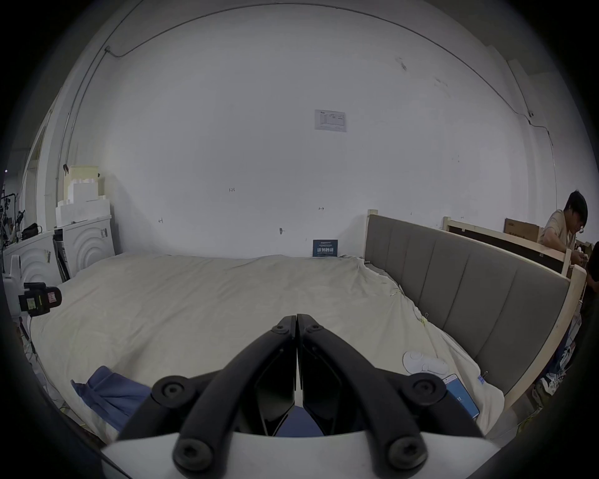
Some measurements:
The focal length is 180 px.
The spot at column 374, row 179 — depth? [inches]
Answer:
46.1
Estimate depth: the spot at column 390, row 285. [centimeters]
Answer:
68.9
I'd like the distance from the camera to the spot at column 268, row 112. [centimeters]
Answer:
101.8
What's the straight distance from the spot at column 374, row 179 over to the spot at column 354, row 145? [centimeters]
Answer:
28.7
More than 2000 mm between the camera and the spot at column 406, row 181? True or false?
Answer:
False
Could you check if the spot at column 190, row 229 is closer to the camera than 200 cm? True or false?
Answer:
True
